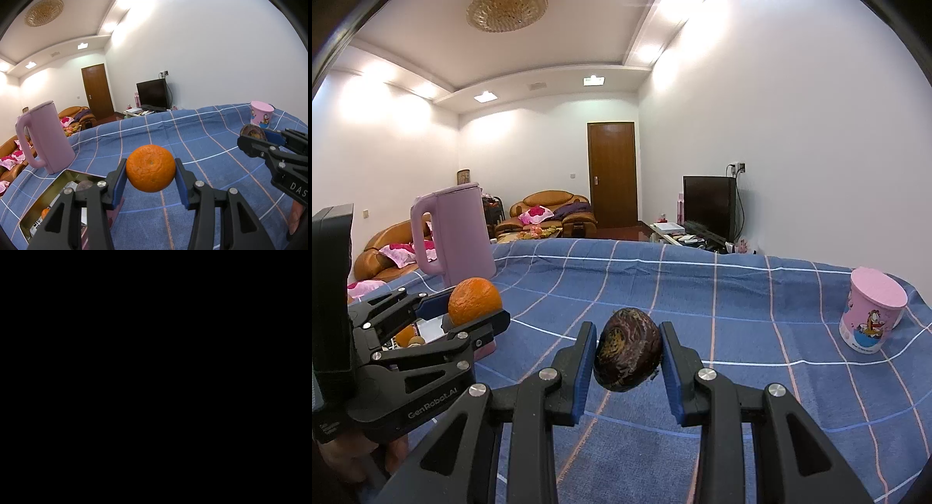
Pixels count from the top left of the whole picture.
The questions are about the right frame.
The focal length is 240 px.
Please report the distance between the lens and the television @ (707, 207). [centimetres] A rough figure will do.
I'd say 173 cm.
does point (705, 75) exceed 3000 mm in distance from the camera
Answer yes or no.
no
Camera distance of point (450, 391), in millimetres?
Its depth is about 81 mm.
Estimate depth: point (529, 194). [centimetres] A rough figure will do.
It's 400 cm away.
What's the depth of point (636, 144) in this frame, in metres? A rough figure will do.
Approximately 4.10 m.
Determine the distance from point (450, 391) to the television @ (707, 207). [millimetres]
About 1876 mm, straight-line.
